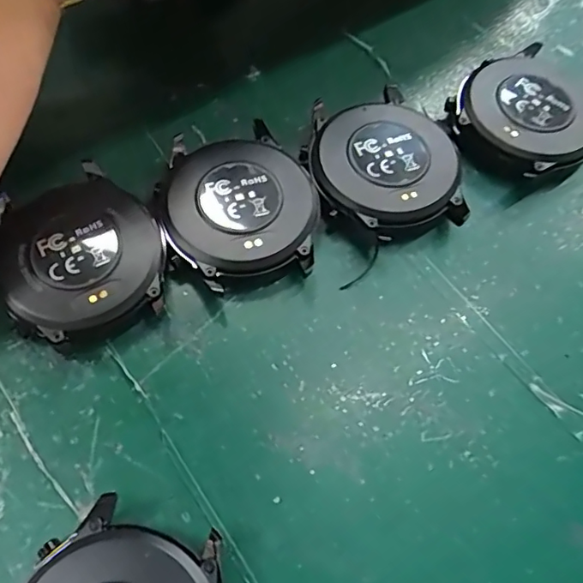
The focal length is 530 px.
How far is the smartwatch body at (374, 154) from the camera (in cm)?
15.8
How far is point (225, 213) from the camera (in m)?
0.147
